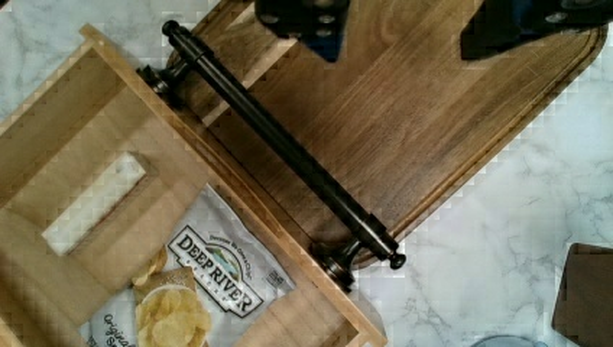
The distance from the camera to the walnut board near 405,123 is 0.451 meters.
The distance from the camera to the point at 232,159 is 0.443 meters.
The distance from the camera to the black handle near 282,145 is 0.389 meters.
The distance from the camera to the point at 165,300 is 0.406 meters.
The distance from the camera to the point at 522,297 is 0.441 meters.
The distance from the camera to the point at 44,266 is 0.454 meters.
